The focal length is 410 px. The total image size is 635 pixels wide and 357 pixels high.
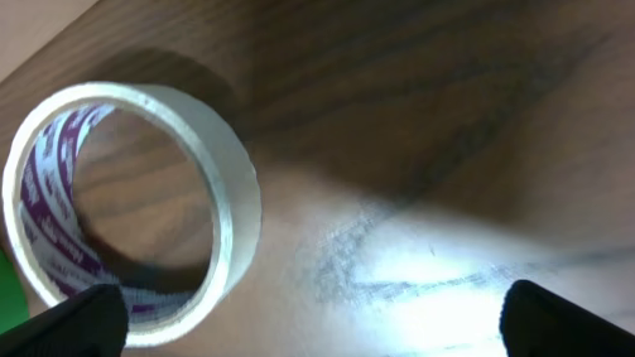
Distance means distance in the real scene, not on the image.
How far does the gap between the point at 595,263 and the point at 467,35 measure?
0.08 m

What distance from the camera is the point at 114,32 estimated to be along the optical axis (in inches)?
5.86

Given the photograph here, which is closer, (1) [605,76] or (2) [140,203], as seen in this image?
(1) [605,76]

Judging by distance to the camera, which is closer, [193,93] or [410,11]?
[410,11]

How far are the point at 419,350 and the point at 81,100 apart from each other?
0.14 m

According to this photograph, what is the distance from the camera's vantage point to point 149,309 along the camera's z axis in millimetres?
157

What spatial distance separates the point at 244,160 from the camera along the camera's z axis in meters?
0.14

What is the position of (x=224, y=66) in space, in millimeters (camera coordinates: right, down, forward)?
(-33, -39, 141)

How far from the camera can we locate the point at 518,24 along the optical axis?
117 mm

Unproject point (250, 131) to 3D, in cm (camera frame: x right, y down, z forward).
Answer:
(-2.3, -1.6, 14.3)

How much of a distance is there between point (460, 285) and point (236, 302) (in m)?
0.08

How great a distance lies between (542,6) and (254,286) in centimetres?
13.1

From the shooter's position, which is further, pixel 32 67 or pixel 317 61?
pixel 32 67

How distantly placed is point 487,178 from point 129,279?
0.14m

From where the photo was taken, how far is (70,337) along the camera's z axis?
0.255 feet

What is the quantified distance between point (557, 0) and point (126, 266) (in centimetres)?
17.7

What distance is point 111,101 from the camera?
13.3 centimetres

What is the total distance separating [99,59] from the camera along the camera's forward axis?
15.2 centimetres

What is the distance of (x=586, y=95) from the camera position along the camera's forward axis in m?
0.12

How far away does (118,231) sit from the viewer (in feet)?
0.54

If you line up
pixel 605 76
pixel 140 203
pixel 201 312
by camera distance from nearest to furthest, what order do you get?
pixel 605 76, pixel 201 312, pixel 140 203

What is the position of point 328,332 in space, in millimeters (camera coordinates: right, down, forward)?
(4, 56, 150)

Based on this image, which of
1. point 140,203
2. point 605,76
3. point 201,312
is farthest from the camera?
point 140,203
